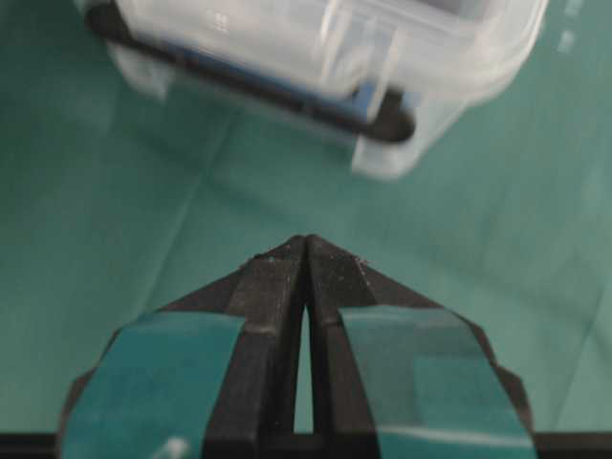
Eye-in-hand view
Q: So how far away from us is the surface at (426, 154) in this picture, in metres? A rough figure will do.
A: about 0.38 m
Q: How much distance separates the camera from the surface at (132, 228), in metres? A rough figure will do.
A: about 0.36 m
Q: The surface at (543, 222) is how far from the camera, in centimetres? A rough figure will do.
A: about 37 cm
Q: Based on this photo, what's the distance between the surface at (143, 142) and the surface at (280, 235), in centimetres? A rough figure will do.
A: about 10 cm
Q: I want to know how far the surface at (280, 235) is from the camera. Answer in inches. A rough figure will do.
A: about 14 in
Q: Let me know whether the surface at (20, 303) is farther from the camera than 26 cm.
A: yes
